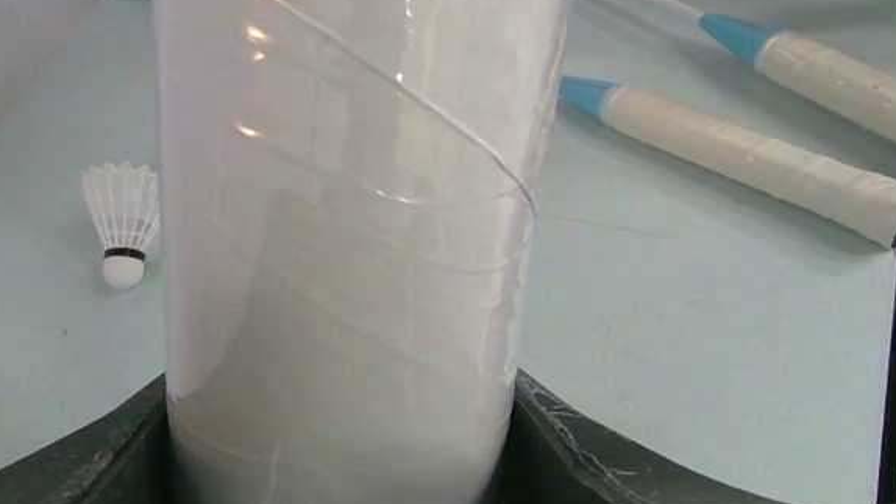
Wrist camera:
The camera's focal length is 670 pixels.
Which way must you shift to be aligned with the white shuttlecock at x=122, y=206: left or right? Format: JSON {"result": "left"}
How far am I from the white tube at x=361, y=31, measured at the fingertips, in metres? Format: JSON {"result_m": 0.088}
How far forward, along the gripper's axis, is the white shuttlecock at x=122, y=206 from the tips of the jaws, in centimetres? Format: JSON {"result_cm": 24.8}
